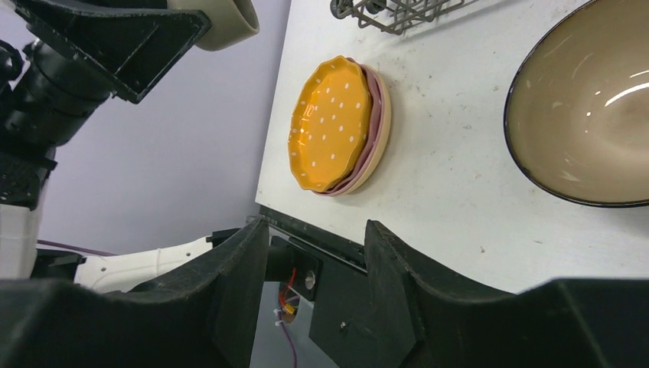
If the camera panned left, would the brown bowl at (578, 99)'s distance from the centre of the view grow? Yes
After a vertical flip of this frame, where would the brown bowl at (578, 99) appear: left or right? Right
